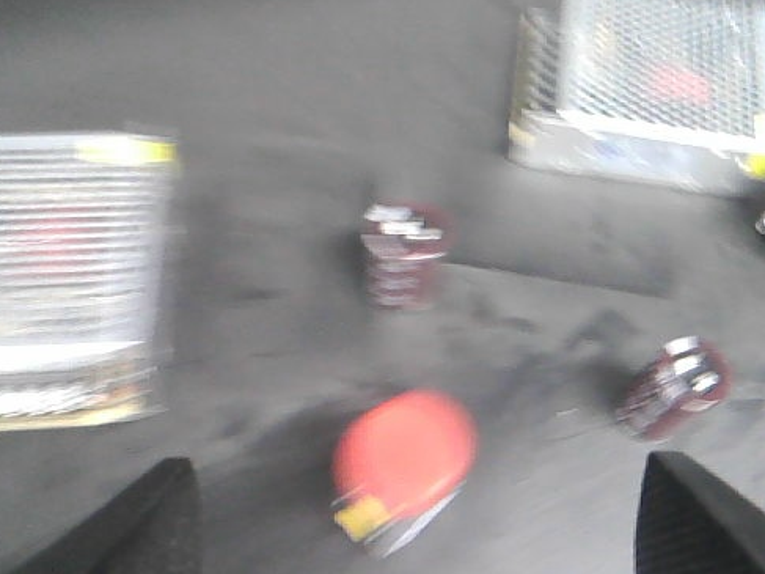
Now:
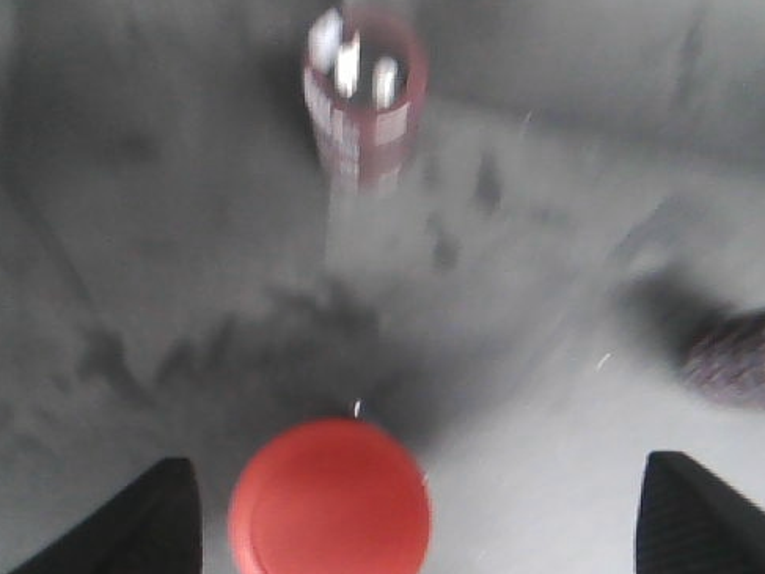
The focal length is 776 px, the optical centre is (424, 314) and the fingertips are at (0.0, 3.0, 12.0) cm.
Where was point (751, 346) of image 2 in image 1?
[648, 374]
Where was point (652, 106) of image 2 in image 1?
[581, 259]
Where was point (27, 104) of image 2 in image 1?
[189, 273]
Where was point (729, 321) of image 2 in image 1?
[639, 374]
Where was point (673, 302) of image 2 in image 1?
[605, 374]
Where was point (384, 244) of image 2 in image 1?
[415, 348]
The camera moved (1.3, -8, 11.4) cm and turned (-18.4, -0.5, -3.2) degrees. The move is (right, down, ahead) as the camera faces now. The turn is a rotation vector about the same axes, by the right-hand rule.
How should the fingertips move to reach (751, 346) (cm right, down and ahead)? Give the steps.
Match in image 1: (648, 374)
Lens distortion: small
With the camera's turn undone = (648, 374) rotated by (18.4, 0.5, 3.2) degrees = (664, 134)
Disparity in y = 134 - 346 = -212 px
Pixels from centre = 134 - 314 = -180 px
Depth = (focal length · move down - pixels from centre · move ahead) / disparity = (776 · (-8) - (-180) · 11.4) / (-212) = (-6208 - (-2052)) / (-212) = -4156 / (-212) = 19.6 cm
Right of the camera = (x - centre x) · depth / focal length = (751 - 424) · 19.6 / 776 = 8.3 cm
Down from the camera = (y - centre y) · depth / focal length = (346 - 314) · 19.6 / 776 = 0.8 cm
Offset = (right, down, depth) - fingertips = (8.3, 0.8, 19.6) - (0.0, 3.0, 12.0) = (8.3, -2.2, 7.6) cm
If I closed now, would that point be between the fingertips? no
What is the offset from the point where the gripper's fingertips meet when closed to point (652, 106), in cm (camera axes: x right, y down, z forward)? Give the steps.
Match in image 1: (581, 259)
Lens distortion: small
With the camera's turn undone = (581, 259) rotated by (18.4, 0.5, 3.2) degrees = (611, 3)
Disparity in y = 3 - 106 = -103 px
Pixels from centre = 3 - 314 = -311 px
Depth = (focal length · move down - pixels from centre · move ahead) / disparity = (776 · (-8) - (-311) · 11.4) / (-103) = (-6208 - (-3545.4)) / (-103) = -2662.6 / (-103) = 25.9 cm
Right of the camera = (x - centre x) · depth / focal length = (652 - 424) · 25.9 / 776 = 7.6 cm
Down from the camera = (y - centre y) · depth / focal length = (106 - 314) · 25.9 / 776 = -6.9 cm
Offset = (right, down, depth) - fingertips = (7.6, -6.9, 25.9) - (0.0, 3.0, 12.0) = (7.6, -9.9, 13.9) cm
If I closed now, would that point be between the fingertips? no
